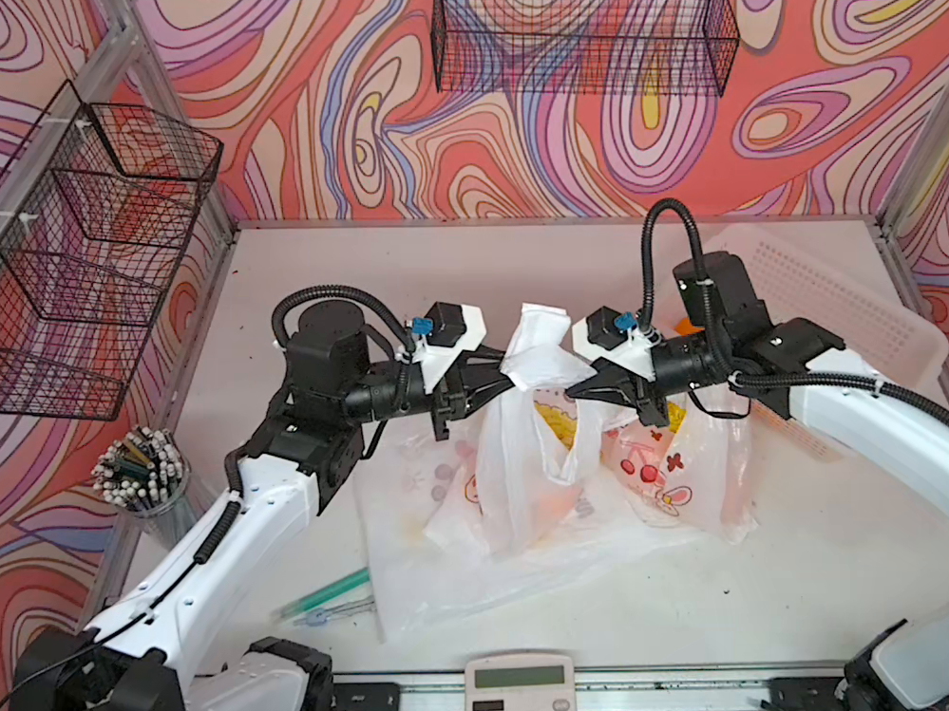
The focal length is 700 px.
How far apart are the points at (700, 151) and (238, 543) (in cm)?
92.8
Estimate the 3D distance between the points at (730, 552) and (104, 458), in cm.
72.9
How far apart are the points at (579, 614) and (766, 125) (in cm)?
78.5
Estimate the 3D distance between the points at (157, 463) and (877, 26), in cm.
109.3
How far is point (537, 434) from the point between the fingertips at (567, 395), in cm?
5.3
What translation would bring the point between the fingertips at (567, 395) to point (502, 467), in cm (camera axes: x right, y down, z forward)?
-7.0, 7.9, -0.1
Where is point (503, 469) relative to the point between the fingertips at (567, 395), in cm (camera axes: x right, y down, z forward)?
-6.9, 8.1, 0.0
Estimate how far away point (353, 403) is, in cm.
65.1
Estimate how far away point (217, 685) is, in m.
0.55
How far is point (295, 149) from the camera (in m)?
1.15
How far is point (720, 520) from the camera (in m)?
0.82
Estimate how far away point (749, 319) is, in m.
0.65
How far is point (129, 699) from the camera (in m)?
0.39
